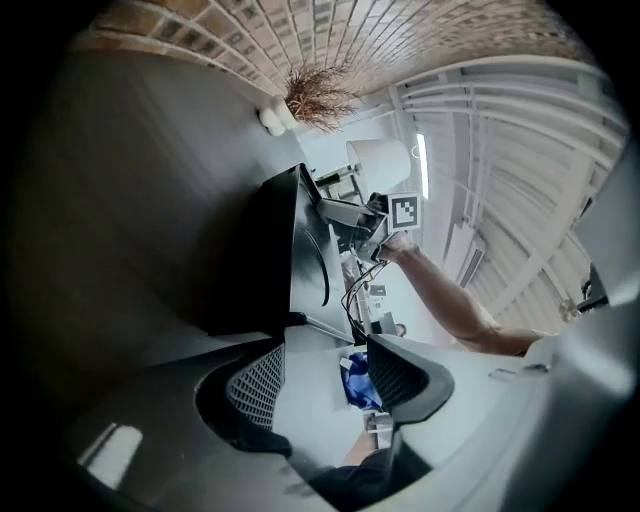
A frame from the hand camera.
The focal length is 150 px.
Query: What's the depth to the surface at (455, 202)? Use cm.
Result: 202.2 centimetres.
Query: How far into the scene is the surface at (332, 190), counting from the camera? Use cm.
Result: 365.1 centimetres.
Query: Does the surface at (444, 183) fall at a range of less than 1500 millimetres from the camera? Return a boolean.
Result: False
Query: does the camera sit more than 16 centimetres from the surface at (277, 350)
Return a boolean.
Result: False
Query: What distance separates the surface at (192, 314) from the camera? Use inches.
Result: 3.6 inches.
